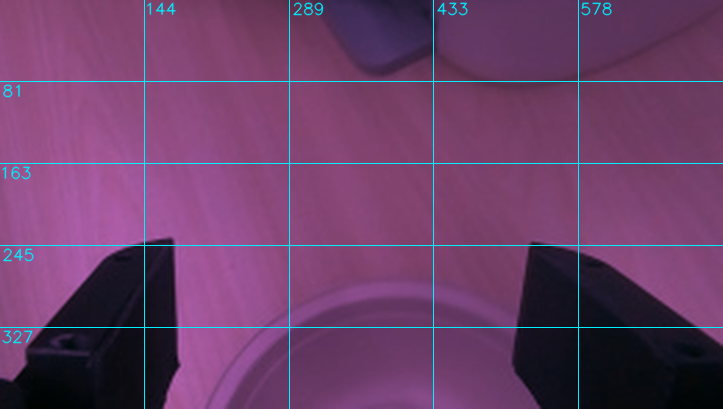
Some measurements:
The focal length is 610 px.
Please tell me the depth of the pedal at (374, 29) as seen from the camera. 28.4 centimetres.
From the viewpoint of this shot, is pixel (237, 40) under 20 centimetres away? No.
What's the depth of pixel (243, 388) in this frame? 19.4 centimetres.
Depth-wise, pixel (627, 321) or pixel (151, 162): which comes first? Pixel (627, 321).
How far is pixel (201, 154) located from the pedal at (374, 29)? 9.8 centimetres.
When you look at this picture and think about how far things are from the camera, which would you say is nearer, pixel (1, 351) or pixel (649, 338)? Pixel (649, 338).
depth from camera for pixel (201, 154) 27.4 centimetres.
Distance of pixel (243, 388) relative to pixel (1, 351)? 12.2 centimetres.
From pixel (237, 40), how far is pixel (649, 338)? 26.1 centimetres.
